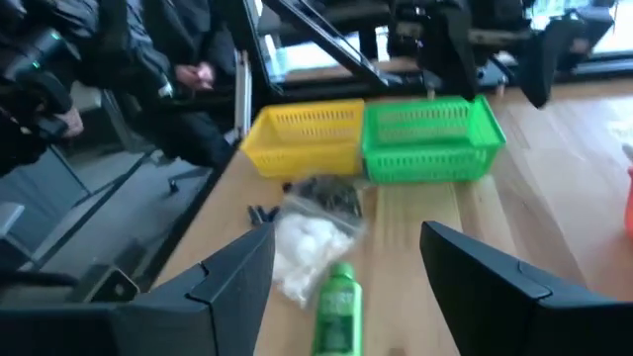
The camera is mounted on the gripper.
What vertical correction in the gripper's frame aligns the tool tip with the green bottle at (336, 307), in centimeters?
down 13.0

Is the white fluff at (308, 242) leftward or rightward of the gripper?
left

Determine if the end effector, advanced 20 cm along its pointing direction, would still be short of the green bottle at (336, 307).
No.

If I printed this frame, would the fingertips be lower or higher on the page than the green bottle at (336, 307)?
Higher.

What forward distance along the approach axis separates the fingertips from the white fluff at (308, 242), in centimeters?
16.9

